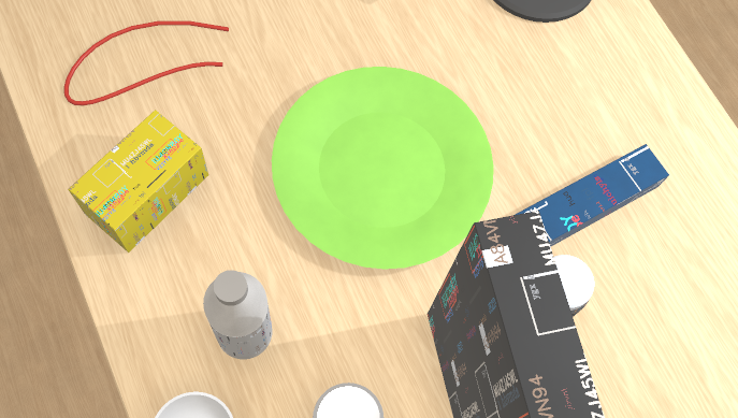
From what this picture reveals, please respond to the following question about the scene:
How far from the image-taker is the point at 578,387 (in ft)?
2.040

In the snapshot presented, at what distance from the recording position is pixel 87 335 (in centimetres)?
151.4

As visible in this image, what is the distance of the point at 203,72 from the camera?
3.371ft

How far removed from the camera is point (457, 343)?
80.6 cm

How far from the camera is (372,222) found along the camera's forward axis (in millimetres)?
964

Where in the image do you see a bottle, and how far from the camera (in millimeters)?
(239, 314), 770 millimeters

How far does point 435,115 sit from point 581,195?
199mm

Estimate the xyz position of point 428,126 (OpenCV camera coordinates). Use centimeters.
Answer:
(7.2, -10.1, 101.4)

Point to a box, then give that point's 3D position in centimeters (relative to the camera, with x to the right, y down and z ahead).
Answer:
(141, 181), at (-24.4, -3.0, 88.8)

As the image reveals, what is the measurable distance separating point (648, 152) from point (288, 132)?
0.426 metres

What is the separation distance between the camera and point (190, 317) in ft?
2.992

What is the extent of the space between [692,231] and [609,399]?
0.233m

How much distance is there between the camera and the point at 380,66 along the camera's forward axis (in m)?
1.048

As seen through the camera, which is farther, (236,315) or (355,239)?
(355,239)

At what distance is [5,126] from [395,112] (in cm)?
99.3

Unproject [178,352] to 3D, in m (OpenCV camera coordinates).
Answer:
(-0.206, 0.156, 0.897)

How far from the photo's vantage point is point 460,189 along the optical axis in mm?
980
